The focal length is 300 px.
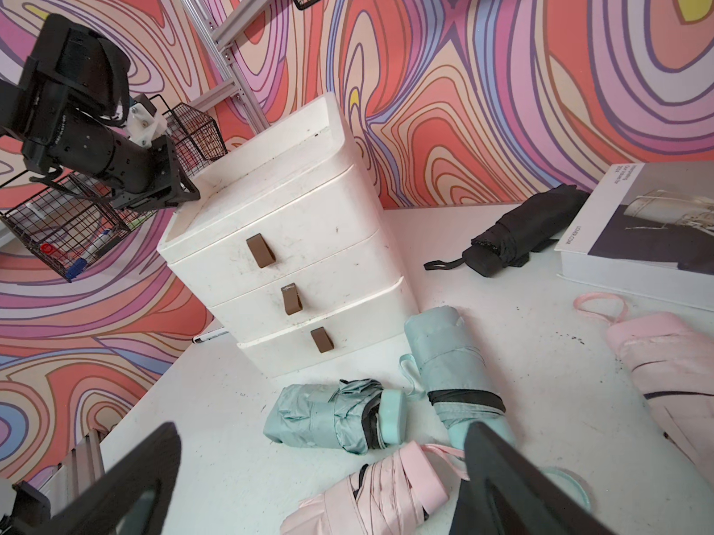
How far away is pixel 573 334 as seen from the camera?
34.8 cm

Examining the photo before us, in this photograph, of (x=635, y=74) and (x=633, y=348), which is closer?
(x=633, y=348)

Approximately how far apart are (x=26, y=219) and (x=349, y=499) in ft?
2.164

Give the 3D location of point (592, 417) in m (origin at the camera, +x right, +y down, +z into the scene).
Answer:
(0.206, 0.124, 0.289)

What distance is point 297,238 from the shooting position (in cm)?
33.9

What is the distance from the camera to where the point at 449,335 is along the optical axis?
0.358 metres

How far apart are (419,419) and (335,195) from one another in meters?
0.248

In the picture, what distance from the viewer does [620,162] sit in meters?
0.472

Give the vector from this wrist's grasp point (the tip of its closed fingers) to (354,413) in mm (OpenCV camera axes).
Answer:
(5, 97, 233)

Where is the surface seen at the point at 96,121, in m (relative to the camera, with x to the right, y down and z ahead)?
(-0.287, -0.151, 0.299)

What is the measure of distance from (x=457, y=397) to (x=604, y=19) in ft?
1.474

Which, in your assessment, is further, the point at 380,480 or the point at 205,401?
the point at 205,401

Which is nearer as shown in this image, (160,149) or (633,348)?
(633,348)

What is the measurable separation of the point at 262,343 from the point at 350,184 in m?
0.256

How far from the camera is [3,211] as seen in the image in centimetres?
45.6

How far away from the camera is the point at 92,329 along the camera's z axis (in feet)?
1.873

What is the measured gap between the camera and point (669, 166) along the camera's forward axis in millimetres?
410

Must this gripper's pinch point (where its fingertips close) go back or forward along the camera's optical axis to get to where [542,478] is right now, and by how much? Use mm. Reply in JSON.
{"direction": "back", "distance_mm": 19}

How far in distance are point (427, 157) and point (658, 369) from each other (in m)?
0.466

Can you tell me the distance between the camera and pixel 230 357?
0.557 meters

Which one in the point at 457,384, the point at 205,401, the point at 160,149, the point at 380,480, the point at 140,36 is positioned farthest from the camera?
the point at 140,36

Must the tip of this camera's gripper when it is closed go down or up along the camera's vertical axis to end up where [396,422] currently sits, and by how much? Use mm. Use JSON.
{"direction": "down", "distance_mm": 101}

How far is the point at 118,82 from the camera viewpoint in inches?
11.73

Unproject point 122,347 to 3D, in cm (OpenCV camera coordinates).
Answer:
(-52.1, 16.6, 61.2)

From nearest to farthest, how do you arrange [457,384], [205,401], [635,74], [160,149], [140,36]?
[457,384] < [160,149] < [635,74] < [205,401] < [140,36]

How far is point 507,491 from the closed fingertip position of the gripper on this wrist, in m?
0.050

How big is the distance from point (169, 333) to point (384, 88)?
2.294 feet
